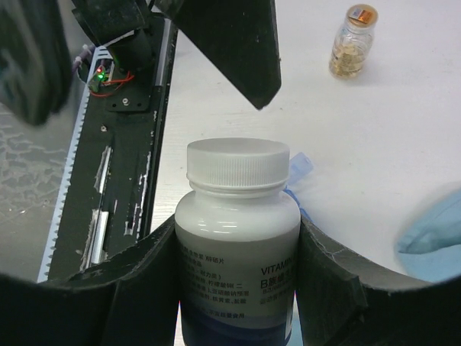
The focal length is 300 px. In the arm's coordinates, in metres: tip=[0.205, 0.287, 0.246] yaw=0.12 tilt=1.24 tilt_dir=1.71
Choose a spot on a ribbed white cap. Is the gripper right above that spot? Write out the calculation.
Ribbed white cap: at (231, 163)
Going straight down, the gripper lands at: (238, 217)
Error right in the picture ≈ 0.001 m
Error up in the picture ≈ 0.003 m
Picture right, in the arm's axes = (cos(yaw), sin(yaw)) = (cos(0.12), sin(0.12)) = (0.993, 0.120)
Picture up, in the arm's axes = (-sin(yaw), cos(yaw)) = (-0.120, 0.993)
Move = error right × picture right + error up × picture up = 0.001 × (0.993, 0.120) + 0.003 × (-0.120, 0.993) = (0.001, 0.003) m
New position = tip + move = (0.205, 0.287) + (0.001, 0.003) = (0.206, 0.290) m
Length of the move = √(0.001² + 0.003²) = 0.003 m
Lined up (within 0.02 m)? 0.003 < 0.02, so yes
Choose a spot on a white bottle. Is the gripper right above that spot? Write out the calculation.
White bottle: at (238, 224)
Going straight down, the gripper lands at: (238, 217)
Error right in the picture ≈ 0.002 m
Error up in the picture ≈ -0.014 m
Picture right, in the arm's axes = (cos(yaw), sin(yaw)) = (cos(0.12), sin(0.12)) = (0.993, 0.120)
Picture up, in the arm's axes = (-sin(yaw), cos(yaw)) = (-0.120, 0.993)
Move = error right × picture right + error up × picture up = 0.002 × (0.993, 0.120) + (-0.014) × (-0.120, 0.993) = (0.004, -0.014) m
New position = tip + move = (0.205, 0.287) + (0.004, -0.014) = (0.209, 0.273) m
Length of the move = √(0.004² + (-0.014)²) = 0.015 m
Lined up (within 0.02 m)? 0.015 < 0.02, so yes
